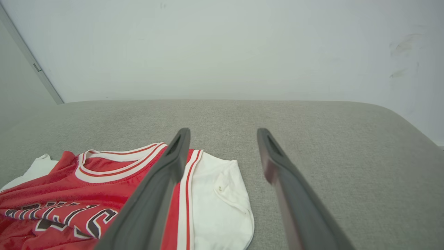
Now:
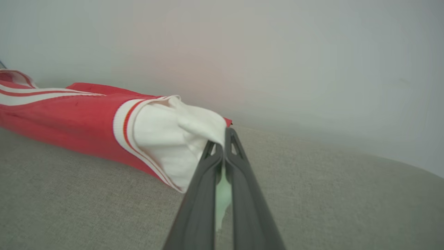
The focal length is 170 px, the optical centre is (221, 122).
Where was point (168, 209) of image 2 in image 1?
[232, 122]
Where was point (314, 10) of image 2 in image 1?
[286, 28]
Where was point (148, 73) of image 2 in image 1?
[191, 82]
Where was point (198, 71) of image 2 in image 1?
[224, 75]
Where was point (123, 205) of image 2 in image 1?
[210, 124]
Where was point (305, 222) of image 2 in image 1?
[300, 120]
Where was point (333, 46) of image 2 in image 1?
[301, 45]
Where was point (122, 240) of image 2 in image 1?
[216, 132]
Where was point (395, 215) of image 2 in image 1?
[351, 115]
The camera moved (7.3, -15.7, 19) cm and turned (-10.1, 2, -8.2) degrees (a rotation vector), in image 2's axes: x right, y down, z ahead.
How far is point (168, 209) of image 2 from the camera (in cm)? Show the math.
Same point in image 1: (232, 122)
Lens distortion: small
Corrected for the turn = (232, 122) rotated by (10.1, -2, 8.2) degrees = (228, 93)
Disparity in y = 93 - 209 = -116 px
Pixels from centre = 93 - 122 = -29 px
Depth = (focal length * move down - pixels from centre * move ahead) / disparity = (170 * (-15.7) - (-29) * 19) / (-116) = (-2669 - (-551)) / (-116) = -2118 / (-116) = 18.3 cm
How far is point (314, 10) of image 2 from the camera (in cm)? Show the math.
Same point in image 1: (286, 28)
Lens distortion: small
Corrected for the turn = (286, 28) rotated by (10.1, -2, 8.2) degrees = (303, -2)
Disparity in y = -2 - 10 = -12 px
Pixels from centre = -2 - 122 = -124 px
Depth = (focal length * move down - pixels from centre * move ahead) / disparity = (170 * (-15.7) - (-124) * 19) / (-12) = (-2669 - (-2356)) / (-12) = -313 / (-12) = 26.1 cm
